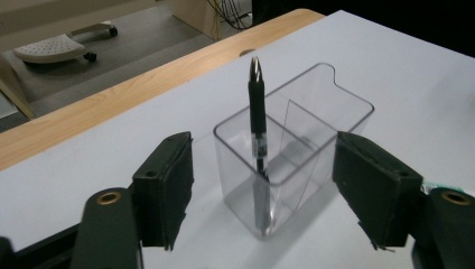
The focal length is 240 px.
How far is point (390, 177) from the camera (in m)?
0.068
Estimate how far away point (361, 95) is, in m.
0.347
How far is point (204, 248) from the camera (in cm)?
21.2
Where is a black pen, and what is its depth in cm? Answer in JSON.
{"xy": [255, 86], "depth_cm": 16.9}
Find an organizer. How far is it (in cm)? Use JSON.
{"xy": [303, 130], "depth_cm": 21.9}
